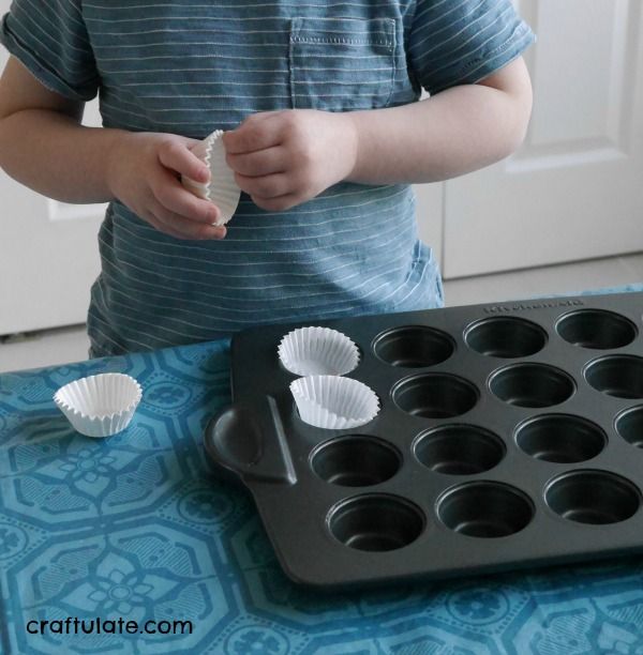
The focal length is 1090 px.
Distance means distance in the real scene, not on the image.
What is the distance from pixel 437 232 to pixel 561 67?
0.32m

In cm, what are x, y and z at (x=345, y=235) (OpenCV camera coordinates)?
(2, -6, 77)

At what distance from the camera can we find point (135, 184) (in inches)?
25.6

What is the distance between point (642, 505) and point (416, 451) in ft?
0.38

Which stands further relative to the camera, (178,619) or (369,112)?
(369,112)

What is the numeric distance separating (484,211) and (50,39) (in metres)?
1.12

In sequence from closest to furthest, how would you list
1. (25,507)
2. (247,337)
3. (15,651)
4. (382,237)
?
1. (15,651)
2. (25,507)
3. (247,337)
4. (382,237)

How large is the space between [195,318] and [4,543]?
0.29 metres

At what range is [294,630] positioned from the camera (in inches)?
17.8

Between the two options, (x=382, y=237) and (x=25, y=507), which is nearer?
(x=25, y=507)

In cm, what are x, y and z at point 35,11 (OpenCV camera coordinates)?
(-20, -22, 75)

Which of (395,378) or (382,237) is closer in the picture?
(395,378)

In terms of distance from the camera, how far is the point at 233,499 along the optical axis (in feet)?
1.77

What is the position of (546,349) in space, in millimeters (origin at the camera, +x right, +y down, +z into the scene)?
(130, 13, 630)

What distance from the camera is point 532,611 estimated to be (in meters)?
0.46

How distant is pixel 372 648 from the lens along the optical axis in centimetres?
44

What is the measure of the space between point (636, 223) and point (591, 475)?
1410 mm

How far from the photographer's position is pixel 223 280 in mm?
756

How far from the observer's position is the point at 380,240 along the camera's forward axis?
2.59 ft

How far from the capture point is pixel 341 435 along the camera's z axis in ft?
1.83

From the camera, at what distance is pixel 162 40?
0.71 meters

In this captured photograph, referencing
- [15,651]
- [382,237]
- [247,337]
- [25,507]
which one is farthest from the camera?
[382,237]

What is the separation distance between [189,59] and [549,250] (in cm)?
121
